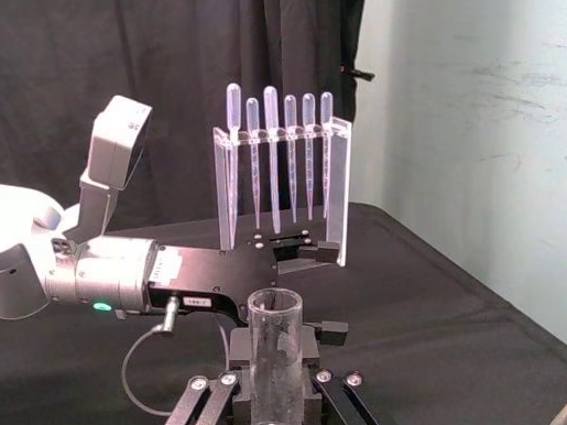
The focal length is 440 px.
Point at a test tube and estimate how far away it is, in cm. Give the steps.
Location: (275, 319)
Edge pixels: (252, 358), (301, 357)
Span in the image = sqrt((301 - 252)**2 + (358 - 357)**2) = 49 px
True span ~ 1.6 cm
Distance from the camera = focal length * true span / span in the image = 440 * 1.6 / 49 = 14.4 cm
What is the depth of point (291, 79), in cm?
85.7
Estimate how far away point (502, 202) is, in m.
0.841
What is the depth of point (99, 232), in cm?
30.3
